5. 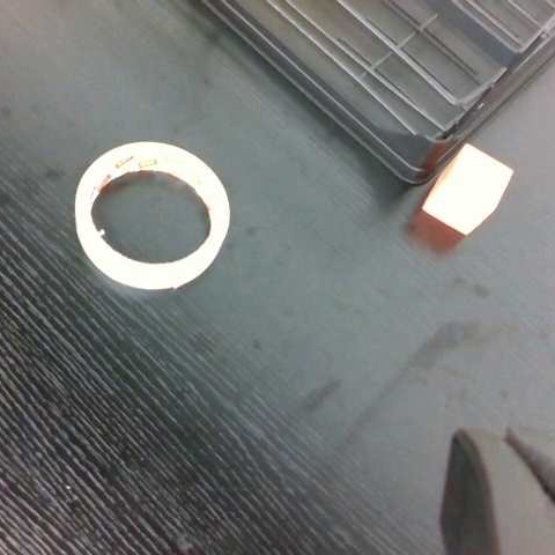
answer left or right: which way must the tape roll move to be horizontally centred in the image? Right
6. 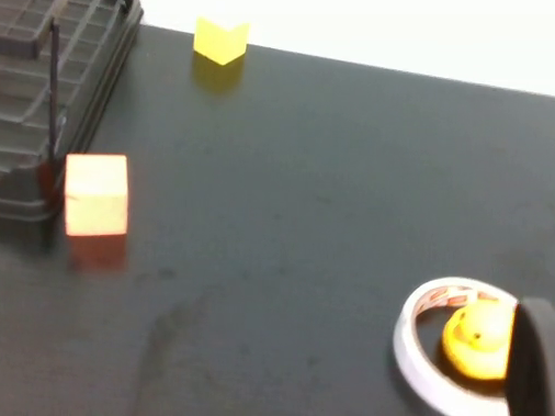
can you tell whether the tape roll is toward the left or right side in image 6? Right
